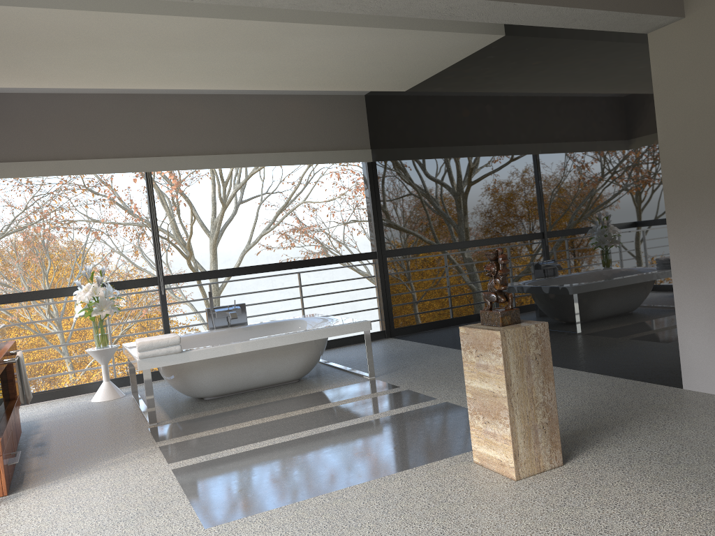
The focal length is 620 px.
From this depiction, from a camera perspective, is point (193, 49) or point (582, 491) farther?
point (193, 49)

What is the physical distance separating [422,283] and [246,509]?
4.26m

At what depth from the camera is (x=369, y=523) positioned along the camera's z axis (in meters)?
2.59

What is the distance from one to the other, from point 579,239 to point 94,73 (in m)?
4.05

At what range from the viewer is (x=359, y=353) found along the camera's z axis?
6.77 meters

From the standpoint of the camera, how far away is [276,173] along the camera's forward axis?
9.13 meters

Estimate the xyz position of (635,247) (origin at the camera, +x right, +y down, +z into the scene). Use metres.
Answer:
(1.91, -0.10, 4.25)

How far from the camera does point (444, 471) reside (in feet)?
10.1

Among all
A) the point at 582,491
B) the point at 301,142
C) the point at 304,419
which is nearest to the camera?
the point at 582,491

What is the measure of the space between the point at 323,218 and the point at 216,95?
2926 millimetres

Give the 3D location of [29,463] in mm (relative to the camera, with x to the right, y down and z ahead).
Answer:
(-2122, 1303, 4008)

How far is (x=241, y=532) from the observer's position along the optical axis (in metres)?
2.64

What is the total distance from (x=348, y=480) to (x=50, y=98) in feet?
16.5

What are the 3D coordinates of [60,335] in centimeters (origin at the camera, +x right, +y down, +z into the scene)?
(-1707, 423, 3558)

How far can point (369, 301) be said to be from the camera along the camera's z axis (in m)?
9.63

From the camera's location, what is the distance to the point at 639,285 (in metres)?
4.25

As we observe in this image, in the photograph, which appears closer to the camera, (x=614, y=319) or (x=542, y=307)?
(x=614, y=319)

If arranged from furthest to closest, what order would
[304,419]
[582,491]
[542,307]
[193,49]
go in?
[542,307]
[193,49]
[304,419]
[582,491]

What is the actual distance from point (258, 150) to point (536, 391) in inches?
192

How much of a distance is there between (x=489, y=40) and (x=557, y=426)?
139 inches

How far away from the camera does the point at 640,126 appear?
4.11 metres

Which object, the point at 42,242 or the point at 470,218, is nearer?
the point at 470,218

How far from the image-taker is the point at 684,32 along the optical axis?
3.75 metres
